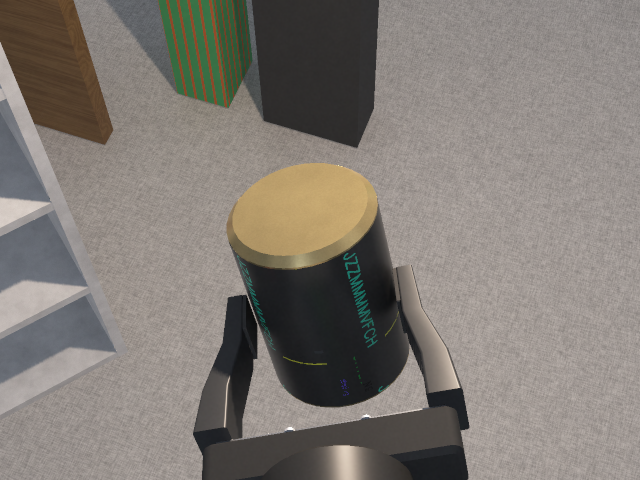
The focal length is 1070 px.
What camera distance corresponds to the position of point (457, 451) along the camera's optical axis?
0.442 m

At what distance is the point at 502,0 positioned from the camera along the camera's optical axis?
2186mm

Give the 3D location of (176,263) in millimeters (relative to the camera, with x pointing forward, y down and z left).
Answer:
(1888, 41, 253)

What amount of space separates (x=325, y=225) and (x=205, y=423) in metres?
0.105

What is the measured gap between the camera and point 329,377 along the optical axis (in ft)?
1.758

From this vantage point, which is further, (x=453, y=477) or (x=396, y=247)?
(x=396, y=247)

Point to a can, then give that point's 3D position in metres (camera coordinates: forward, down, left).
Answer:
(320, 282), at (0.492, 0.020, 0.000)

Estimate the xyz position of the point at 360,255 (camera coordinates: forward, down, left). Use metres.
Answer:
(0.495, 0.007, -0.019)

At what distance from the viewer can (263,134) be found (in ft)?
6.646

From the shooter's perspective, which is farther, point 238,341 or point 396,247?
point 396,247

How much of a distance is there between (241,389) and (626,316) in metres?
1.430

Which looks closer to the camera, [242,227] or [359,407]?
[242,227]

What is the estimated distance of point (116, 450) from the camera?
171.8cm

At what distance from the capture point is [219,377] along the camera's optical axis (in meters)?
0.497

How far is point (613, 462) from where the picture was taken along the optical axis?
1.696m

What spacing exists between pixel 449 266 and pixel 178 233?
486 millimetres

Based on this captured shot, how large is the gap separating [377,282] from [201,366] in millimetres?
1309

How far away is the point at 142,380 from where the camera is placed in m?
1.778
